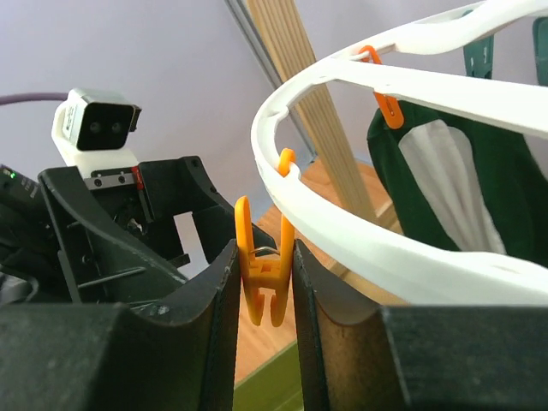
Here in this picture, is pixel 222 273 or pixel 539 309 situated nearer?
pixel 539 309

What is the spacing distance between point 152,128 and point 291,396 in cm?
56.2

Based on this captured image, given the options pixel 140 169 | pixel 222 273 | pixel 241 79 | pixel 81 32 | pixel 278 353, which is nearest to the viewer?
pixel 222 273

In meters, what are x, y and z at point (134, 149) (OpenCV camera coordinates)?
(-0.283, -0.113, 0.685)

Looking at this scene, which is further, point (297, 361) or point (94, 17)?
point (94, 17)

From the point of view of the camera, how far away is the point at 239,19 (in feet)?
2.303

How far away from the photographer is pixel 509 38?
382 millimetres

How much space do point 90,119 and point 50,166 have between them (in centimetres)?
46.0

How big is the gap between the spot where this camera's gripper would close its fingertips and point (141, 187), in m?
0.165

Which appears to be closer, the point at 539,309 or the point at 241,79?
the point at 539,309

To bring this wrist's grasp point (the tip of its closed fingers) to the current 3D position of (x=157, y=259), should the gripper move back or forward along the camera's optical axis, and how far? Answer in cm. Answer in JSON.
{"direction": "forward", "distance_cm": 5.1}

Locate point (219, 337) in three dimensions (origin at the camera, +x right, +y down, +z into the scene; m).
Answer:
(-0.012, 0.031, 0.076)

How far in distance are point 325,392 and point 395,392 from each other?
0.131ft

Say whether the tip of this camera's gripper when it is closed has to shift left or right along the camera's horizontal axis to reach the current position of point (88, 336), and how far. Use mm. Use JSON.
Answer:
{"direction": "left", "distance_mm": 17}

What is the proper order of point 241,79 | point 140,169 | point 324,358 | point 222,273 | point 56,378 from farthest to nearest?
1. point 241,79
2. point 140,169
3. point 222,273
4. point 324,358
5. point 56,378

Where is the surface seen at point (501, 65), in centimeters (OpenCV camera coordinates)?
(28.9, -17.3, 40.9)

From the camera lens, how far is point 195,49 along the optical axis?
2.237 ft

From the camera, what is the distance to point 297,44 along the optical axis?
1.262 feet

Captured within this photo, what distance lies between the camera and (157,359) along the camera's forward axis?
0.148 feet

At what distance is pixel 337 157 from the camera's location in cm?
48.6

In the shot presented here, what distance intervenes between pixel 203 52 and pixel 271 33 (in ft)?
1.268

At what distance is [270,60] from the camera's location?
2.485ft

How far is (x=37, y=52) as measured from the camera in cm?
54.5

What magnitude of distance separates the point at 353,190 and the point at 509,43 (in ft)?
0.882

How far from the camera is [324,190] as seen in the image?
0.810m

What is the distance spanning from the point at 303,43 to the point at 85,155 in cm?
27.4

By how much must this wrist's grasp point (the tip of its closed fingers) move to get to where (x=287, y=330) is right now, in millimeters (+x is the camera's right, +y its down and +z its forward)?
(34, 221, 481)
